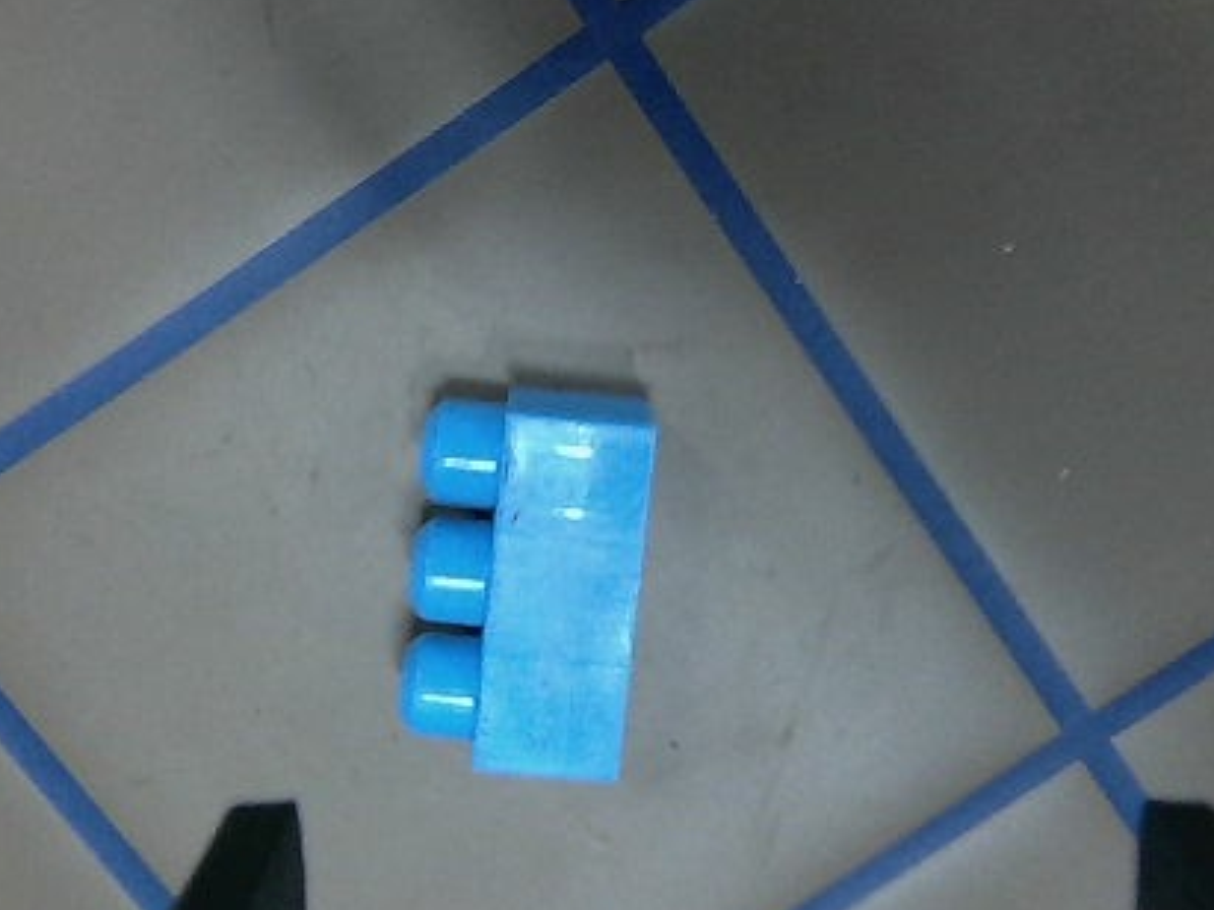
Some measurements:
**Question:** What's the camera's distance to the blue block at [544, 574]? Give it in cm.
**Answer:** 33.5

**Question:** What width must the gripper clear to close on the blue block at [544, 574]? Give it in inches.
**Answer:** 2.2

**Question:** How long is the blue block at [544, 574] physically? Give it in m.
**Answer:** 0.096

